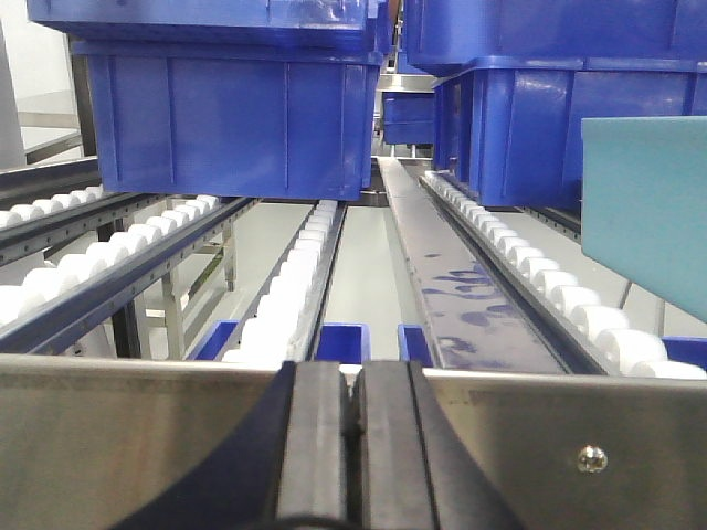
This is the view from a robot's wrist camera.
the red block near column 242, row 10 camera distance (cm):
not visible
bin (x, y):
column 647, row 221
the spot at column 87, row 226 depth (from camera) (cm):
61.2
